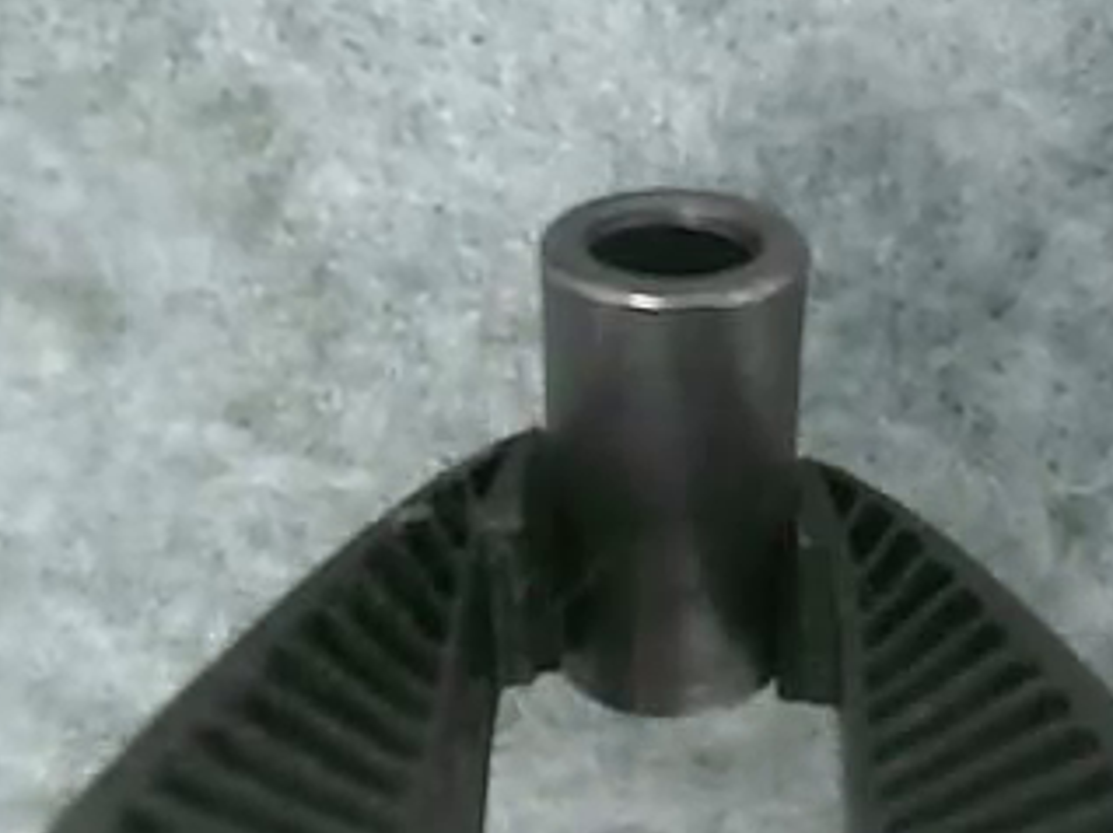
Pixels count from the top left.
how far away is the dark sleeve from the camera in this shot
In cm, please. 11.1 cm
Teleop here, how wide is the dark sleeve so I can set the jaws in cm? 1.7 cm
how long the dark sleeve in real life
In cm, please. 4.1 cm
